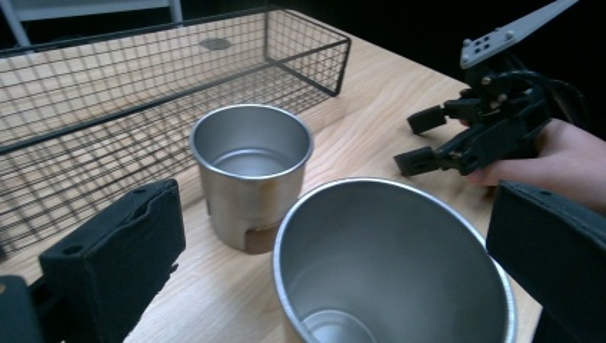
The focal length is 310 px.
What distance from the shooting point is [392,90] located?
455 millimetres

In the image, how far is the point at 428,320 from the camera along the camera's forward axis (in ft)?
0.50

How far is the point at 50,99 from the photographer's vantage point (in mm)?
335

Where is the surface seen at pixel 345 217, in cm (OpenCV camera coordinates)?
(2.1, 2.3, 15.5)

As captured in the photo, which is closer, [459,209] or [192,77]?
[459,209]

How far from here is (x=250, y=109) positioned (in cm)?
22.8

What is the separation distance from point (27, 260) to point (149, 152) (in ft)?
0.41

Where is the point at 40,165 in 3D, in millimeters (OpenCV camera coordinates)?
(-228, -6, 267)

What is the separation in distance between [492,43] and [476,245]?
0.670ft

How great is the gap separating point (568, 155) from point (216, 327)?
299 millimetres

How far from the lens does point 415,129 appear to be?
14.77 inches

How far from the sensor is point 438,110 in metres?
0.35

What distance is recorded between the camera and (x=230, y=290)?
0.21 m

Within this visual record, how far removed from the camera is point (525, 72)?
0.791 ft

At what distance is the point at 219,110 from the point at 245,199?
2.72 inches

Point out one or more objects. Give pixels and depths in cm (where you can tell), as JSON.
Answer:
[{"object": "small dark disc", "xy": [215, 43], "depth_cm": 49.5}, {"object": "wire basket", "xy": [129, 107]}]

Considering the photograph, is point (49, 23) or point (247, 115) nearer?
point (247, 115)
